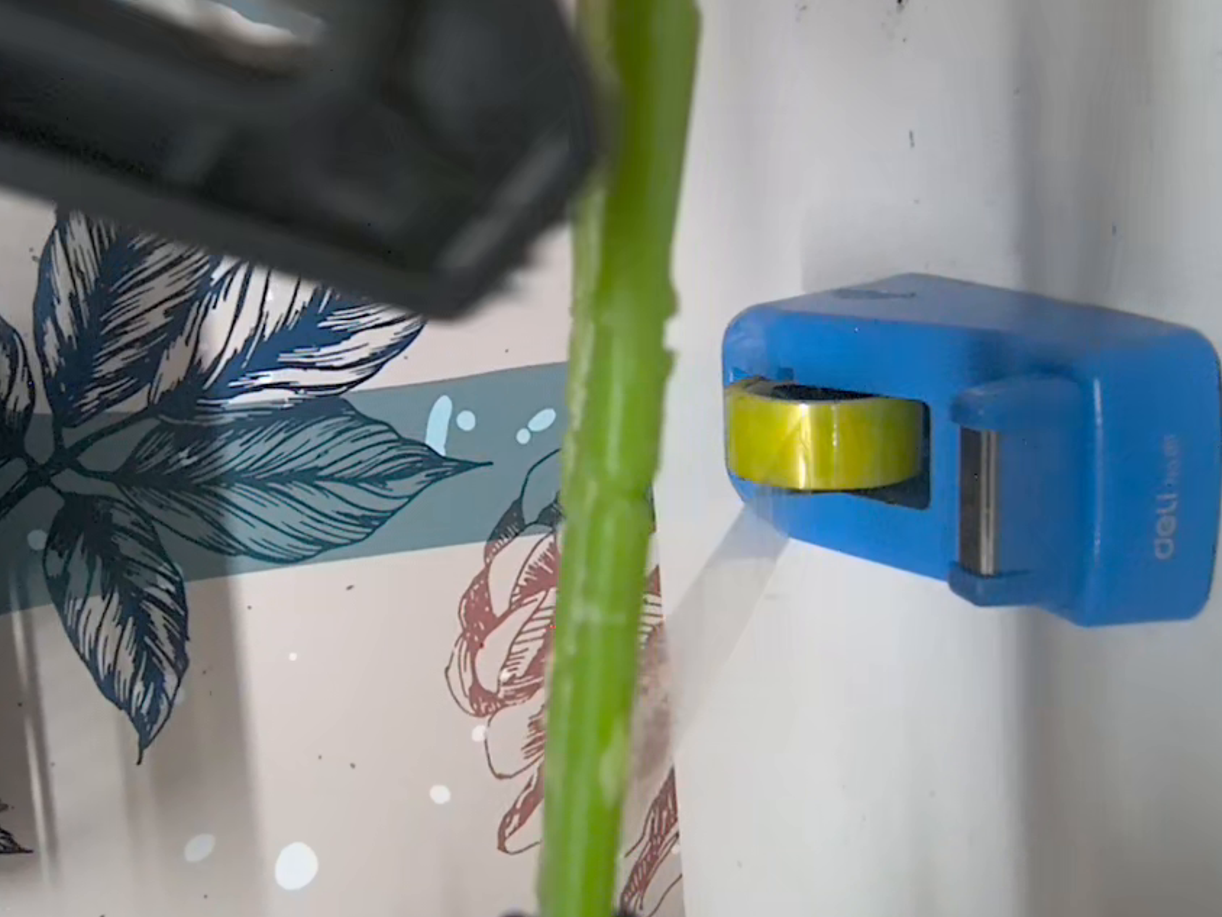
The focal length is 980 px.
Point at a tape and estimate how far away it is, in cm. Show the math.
Position in the image: (804, 438)
Edge pixels: (726, 427), (922, 455)
Span in pixels = sqrt((922 - 726)^2 + (455 - 427)^2) = 198 px
Real span: about 4.4 cm
Depth = focal length * real span / span in pixels = 980 * 4.4 / 198 = 21.8 cm
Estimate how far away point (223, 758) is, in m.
0.516
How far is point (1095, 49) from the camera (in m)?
0.195
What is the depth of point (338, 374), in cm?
51.7
